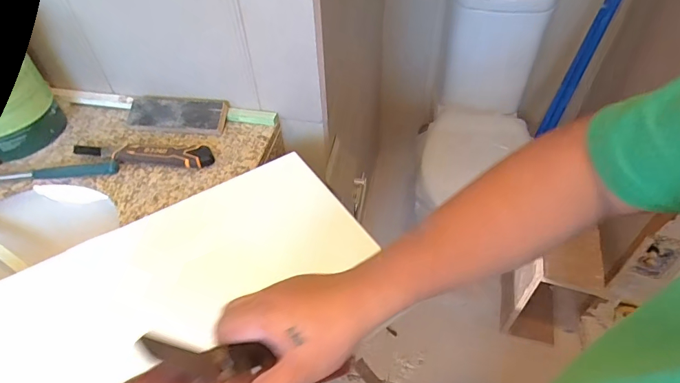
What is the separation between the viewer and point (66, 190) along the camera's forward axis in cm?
71.8

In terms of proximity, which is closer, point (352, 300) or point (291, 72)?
point (352, 300)

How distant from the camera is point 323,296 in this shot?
31.2 centimetres

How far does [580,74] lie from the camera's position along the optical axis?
1239 millimetres

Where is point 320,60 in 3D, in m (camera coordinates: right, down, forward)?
(-0.032, -0.210, 0.665)

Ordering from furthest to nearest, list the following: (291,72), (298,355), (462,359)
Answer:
(462,359) > (291,72) > (298,355)

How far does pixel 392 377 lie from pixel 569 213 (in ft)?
3.583

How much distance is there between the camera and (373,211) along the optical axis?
60.18 inches

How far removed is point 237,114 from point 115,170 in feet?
0.744

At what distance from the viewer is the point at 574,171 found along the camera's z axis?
33.3 cm

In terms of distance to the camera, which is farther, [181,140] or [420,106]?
[420,106]

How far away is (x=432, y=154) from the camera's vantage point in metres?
1.310

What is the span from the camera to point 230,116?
76.6 centimetres

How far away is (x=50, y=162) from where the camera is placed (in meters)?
0.716

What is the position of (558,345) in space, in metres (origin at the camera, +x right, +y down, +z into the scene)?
(0.691, 0.486, 1.306)

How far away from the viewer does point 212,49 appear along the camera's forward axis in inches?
27.26

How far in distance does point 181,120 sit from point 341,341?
58.8 centimetres

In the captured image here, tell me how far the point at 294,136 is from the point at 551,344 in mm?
1090

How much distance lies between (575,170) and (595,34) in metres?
1.067

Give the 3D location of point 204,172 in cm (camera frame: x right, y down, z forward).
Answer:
(-22.2, -3.1, 67.9)

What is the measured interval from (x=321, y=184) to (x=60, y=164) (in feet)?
1.557

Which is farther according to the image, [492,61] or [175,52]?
[492,61]

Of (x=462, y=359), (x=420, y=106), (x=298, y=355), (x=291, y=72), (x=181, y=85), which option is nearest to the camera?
(x=298, y=355)
